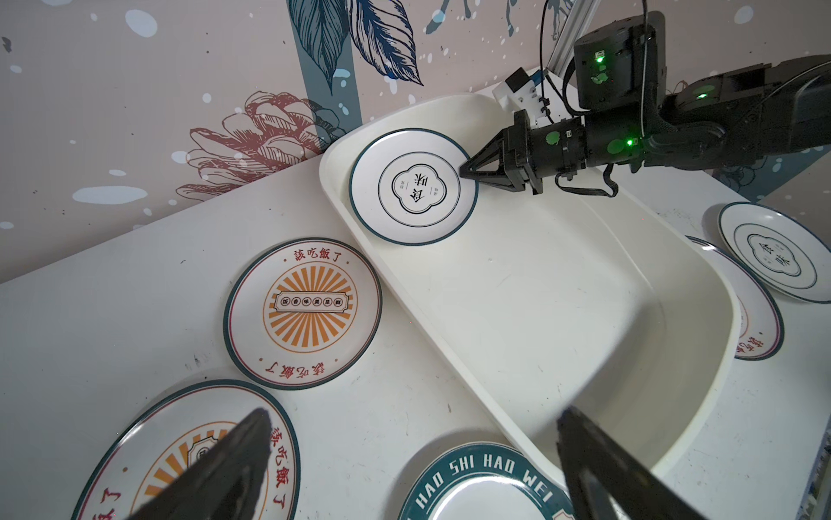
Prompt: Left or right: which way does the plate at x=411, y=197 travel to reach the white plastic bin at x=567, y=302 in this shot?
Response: right

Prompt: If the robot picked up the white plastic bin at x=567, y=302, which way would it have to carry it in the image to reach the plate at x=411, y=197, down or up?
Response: up

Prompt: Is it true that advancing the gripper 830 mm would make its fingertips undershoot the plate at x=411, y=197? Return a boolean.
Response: false

